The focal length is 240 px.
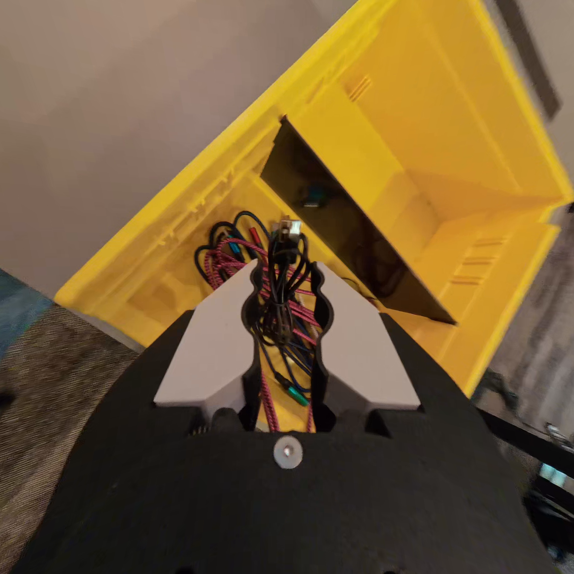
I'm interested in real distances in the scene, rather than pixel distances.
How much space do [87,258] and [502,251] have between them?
0.330m

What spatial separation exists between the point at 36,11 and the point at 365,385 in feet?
0.948

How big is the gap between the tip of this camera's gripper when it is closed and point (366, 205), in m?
0.146

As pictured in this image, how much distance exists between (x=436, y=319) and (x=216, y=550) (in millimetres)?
222

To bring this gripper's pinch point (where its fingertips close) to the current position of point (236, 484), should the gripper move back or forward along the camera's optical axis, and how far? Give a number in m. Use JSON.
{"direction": "back", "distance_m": 0.108}

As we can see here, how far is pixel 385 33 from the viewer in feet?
0.612

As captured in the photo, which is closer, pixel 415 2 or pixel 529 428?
pixel 415 2

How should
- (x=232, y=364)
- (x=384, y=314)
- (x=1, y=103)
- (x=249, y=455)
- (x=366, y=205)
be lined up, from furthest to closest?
(x=366, y=205), (x=1, y=103), (x=384, y=314), (x=232, y=364), (x=249, y=455)

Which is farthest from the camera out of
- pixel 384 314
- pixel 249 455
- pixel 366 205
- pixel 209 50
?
pixel 366 205

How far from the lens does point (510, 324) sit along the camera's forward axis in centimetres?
147.9

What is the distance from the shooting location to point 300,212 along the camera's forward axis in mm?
215

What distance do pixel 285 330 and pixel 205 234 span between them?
0.106m

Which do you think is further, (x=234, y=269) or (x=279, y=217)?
(x=279, y=217)

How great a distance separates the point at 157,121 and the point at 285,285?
0.539 feet

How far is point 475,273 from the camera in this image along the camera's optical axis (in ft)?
0.697

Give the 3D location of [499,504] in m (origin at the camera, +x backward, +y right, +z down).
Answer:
(-0.046, 0.041, 0.042)

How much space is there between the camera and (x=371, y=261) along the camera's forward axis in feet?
0.662

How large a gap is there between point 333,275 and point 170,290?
133mm

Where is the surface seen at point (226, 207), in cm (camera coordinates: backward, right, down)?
(-19.5, -4.9, -6.4)

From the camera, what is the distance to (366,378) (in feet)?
0.226

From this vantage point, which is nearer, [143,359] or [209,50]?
[143,359]

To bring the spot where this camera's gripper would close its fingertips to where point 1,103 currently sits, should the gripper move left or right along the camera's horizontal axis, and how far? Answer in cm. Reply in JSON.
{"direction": "left", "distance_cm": 18.1}

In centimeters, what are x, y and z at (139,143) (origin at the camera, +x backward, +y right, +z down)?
(-17.9, -11.0, -10.7)

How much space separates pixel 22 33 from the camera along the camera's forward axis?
6.05 inches

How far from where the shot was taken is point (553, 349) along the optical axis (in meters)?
1.668

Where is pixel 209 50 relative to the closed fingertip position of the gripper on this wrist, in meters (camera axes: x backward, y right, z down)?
(-0.040, -0.063, -0.175)

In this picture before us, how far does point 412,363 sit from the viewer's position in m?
0.074
